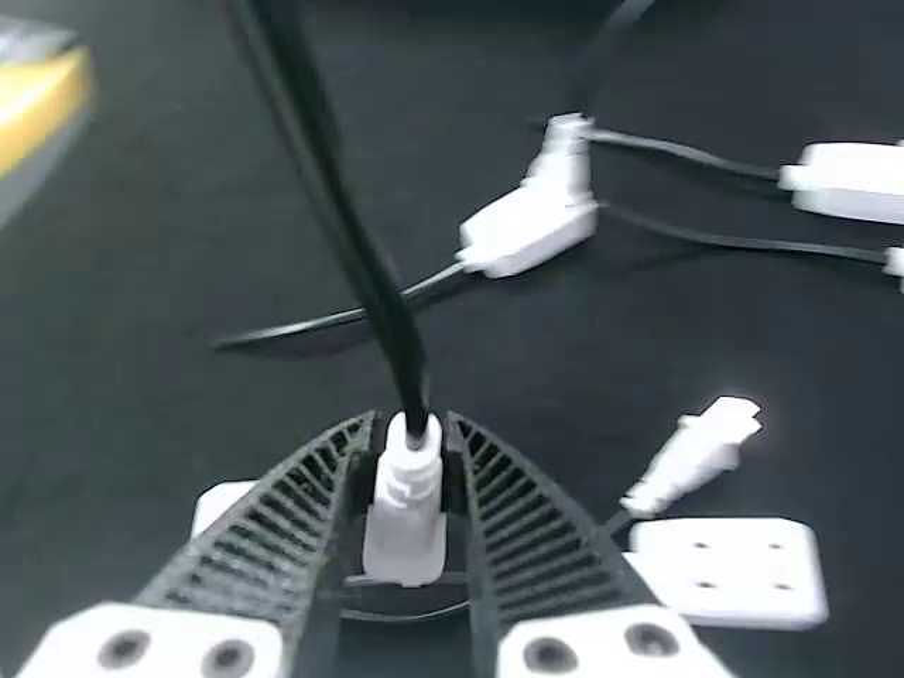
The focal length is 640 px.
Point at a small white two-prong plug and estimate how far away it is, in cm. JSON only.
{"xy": [401, 502], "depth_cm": 12.0}
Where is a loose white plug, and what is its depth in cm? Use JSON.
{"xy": [701, 439], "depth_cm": 22.5}
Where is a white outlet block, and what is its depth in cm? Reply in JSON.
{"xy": [728, 568], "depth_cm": 19.4}
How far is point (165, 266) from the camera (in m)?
0.331
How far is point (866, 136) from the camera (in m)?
0.291
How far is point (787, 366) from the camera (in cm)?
24.1
